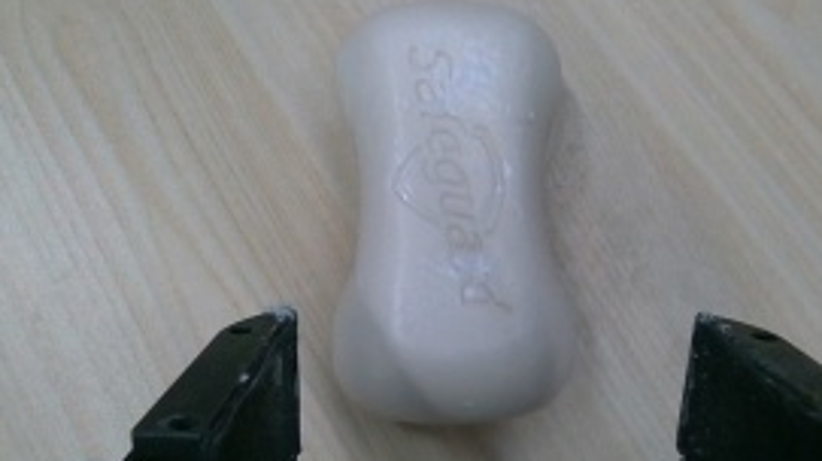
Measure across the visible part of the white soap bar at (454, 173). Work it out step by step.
True size ~ 8.8 cm
Endpoints: (454, 4), (454, 423)
Size in pixels = 423 - 4 = 419 px
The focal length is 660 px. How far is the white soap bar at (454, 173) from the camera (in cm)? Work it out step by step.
Depth = focal length * true size / size in pixels = 660 * 8.8 / 419 = 13.9 cm
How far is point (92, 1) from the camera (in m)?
0.167
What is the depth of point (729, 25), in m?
0.174
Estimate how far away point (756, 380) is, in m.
0.081
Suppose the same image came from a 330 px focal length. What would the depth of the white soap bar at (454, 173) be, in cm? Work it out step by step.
Depth = focal length * true size / size in pixels = 330 * 8.8 / 419 = 6.9 cm
